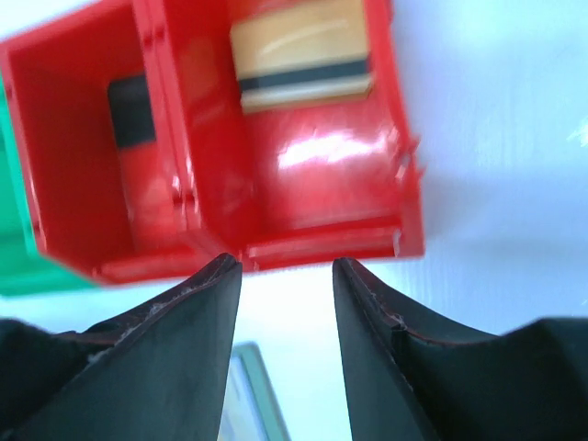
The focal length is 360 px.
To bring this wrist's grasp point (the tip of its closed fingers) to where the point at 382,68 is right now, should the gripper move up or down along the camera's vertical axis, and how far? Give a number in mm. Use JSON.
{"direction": "up", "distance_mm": 94}

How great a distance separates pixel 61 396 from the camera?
0.041m

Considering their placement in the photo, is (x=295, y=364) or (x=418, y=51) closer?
(x=418, y=51)

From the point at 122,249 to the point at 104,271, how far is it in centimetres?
3.6

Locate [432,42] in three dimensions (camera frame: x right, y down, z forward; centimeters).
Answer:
(8.8, -10.9, 22.3)

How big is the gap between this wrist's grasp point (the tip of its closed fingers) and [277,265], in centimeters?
8.0

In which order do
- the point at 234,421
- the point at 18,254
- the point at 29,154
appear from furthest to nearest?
1. the point at 18,254
2. the point at 234,421
3. the point at 29,154

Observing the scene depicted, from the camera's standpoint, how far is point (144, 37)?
7.79 inches

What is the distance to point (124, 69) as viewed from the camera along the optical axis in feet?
0.895

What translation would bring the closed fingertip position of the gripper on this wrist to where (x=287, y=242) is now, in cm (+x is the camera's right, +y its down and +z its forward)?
(0.0, -0.4, 6.9)

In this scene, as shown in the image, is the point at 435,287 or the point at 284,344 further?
the point at 284,344

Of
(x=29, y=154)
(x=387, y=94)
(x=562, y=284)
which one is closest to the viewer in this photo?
(x=387, y=94)

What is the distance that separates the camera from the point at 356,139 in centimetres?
24.1

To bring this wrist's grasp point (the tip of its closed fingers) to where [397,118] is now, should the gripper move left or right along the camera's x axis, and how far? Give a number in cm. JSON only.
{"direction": "right", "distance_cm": 5.6}

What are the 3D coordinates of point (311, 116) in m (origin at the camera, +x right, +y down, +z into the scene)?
(0.014, -0.070, 0.249)

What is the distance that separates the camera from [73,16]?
0.217 metres

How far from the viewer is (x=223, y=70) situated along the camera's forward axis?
243mm

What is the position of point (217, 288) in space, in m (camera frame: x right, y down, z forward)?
(-0.022, 0.021, 0.106)

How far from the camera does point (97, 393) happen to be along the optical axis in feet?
0.157

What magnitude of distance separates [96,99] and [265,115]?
14.2 centimetres

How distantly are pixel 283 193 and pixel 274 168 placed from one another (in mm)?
19

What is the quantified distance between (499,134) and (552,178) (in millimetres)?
40

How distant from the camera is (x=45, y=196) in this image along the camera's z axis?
0.243 meters

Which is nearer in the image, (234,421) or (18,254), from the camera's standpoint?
(234,421)

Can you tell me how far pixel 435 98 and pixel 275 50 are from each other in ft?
0.356

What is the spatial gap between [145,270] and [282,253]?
0.104 meters

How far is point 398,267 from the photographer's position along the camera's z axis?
24.2 cm
